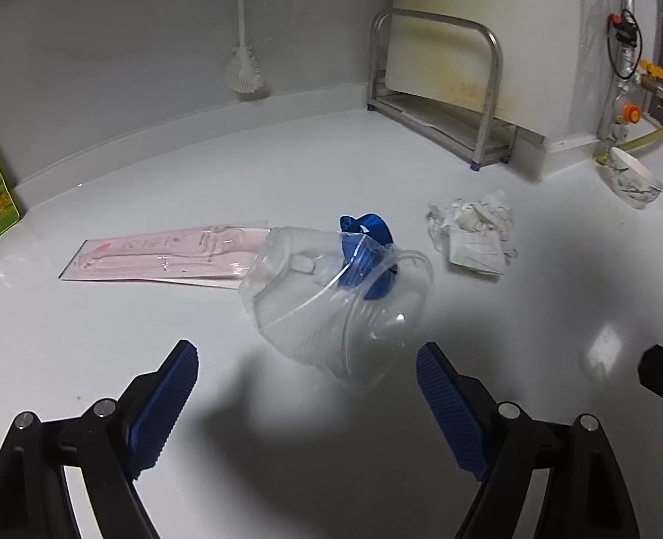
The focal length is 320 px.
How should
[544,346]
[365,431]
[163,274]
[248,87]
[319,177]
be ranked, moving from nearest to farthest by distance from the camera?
[365,431], [544,346], [163,274], [319,177], [248,87]

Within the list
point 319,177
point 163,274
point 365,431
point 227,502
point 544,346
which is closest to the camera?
point 227,502

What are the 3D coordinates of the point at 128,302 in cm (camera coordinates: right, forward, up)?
(-14.0, 18.6, -2.4)

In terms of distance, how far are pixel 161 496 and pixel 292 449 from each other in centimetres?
7.2

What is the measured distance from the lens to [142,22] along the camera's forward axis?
226mm

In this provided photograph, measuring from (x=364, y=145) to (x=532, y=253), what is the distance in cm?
22.5

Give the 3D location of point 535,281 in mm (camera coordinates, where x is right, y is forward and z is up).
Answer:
(163, 214, -10)

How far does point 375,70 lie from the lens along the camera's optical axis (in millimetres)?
401

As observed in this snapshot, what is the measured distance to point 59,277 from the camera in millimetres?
195

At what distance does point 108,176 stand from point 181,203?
15.5cm

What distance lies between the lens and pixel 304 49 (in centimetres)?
35.1

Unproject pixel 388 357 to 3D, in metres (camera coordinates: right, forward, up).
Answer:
(0.033, 0.171, -0.049)

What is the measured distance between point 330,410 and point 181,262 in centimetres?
14.7

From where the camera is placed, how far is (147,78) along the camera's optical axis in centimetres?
27.8

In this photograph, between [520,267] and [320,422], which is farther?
[520,267]

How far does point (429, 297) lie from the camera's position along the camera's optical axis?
0.662ft

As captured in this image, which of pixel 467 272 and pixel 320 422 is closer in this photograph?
pixel 320 422

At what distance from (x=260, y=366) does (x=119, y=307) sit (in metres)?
0.114

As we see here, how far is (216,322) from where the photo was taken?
182 millimetres

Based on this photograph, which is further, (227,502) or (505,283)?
(505,283)

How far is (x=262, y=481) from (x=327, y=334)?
0.294 feet

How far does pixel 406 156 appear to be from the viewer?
13.41 inches

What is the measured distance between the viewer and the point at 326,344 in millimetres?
176
